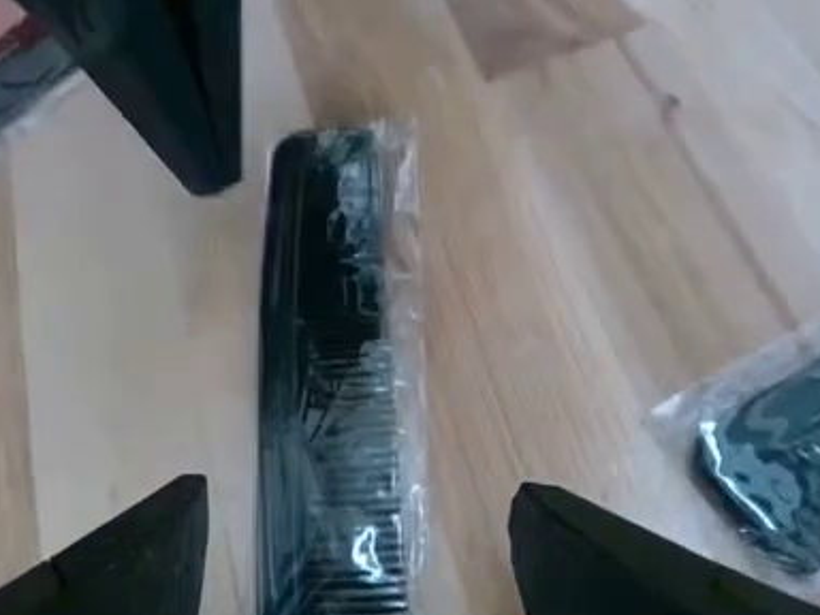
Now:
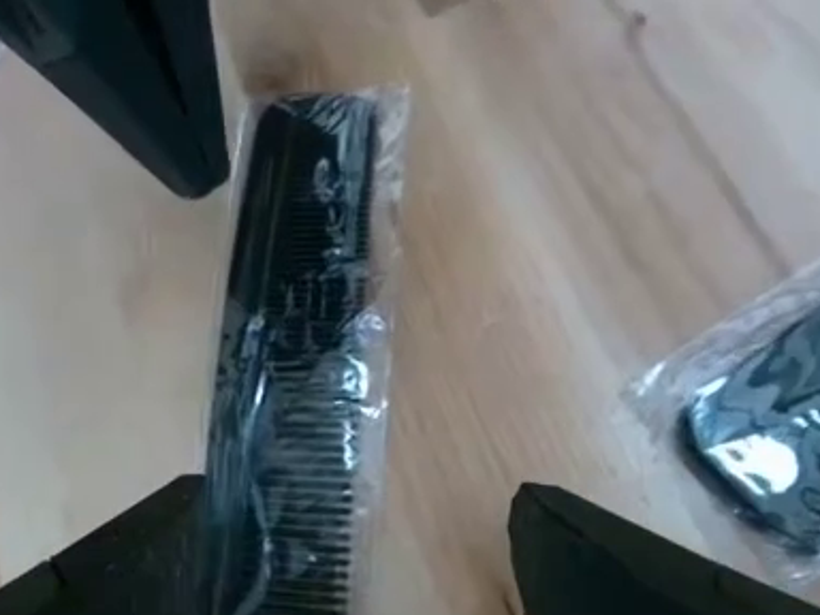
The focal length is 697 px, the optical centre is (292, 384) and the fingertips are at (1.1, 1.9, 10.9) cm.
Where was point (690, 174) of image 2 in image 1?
[712, 234]
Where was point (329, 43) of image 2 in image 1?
[396, 94]
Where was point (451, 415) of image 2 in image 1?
[484, 424]
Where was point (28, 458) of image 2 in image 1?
[80, 436]
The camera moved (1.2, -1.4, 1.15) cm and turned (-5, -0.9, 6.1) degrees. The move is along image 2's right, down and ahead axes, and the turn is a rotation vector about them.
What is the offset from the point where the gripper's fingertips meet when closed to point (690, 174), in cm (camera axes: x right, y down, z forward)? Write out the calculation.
In image 1: (712, 234)
Lens distortion: small
With the camera's turn undone = (712, 234) rotated by (5, 0.9, -6.1) degrees = (716, 121)
Disparity in y = 121 - 174 = -53 px
Pixels from centre = 121 - 384 = -263 px
Depth = (focal length · move down - pixels from centre · move ahead) / disparity = (697 · (-1.4) - (-263) · 1.15) / (-53) = (-975.8 - (-302.45)) / (-53) = -673.35 / (-53) = 12.7 cm
Right of the camera = (x - centre x) · depth / focal length = (690 - 292) · 12.7 / 697 = 7.3 cm
Down from the camera = (y - centre y) · depth / focal length = (174 - 384) · 12.7 / 697 = -3.8 cm
From the fingertips = (right, down, depth) - fingertips = (7.3, -3.8, 12.7) - (1.1, 1.9, 10.9) = (6.2, -5.7, 1.8) cm
Between the fingers? no
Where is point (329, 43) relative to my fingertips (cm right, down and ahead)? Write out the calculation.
In image 1: (396, 94)
Lens distortion: small
With the camera's turn undone = (396, 94) rotated by (5, 0.9, -6.1) degrees = (376, 8)
Disparity in x = 376 - 329 = 47 px
Pixels from centre = 376 - 292 = 84 px
Depth = (focal length · move right - pixels from centre · move ahead) / disparity = (697 · 1.2 - 84 · 1.15) / 47 = (836.4 - 96.6) / 47 = 739.8 / 47 = 15.7 cm
Right of the camera = (x - centre x) · depth / focal length = (329 - 292) · 15.7 / 697 = 0.8 cm
Down from the camera = (y - centre y) · depth / focal length = (43 - 384) · 15.7 / 697 = -7.7 cm
From the fingertips = (right, down, depth) - fingertips = (0.8, -7.7, 15.7) - (1.1, 1.9, 10.9) = (-0.3, -9.6, 4.8) cm
Between the fingers? no
